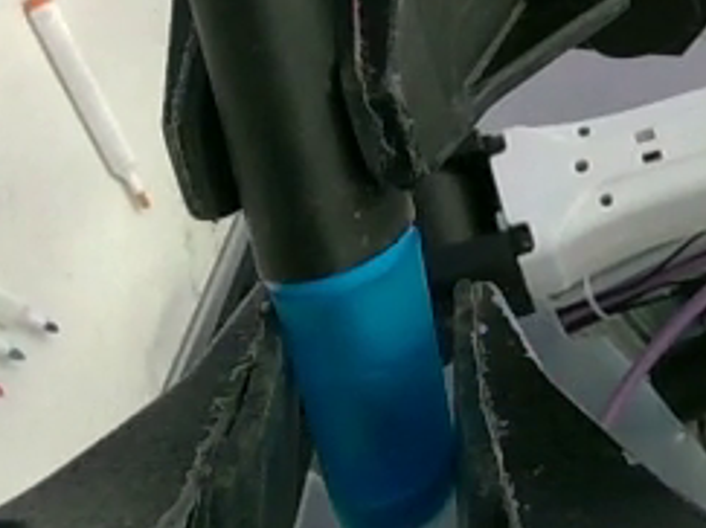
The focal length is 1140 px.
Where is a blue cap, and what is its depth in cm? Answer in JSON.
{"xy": [358, 329], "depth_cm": 12.0}
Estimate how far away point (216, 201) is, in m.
0.124
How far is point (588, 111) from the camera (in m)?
0.822
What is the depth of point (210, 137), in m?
0.123
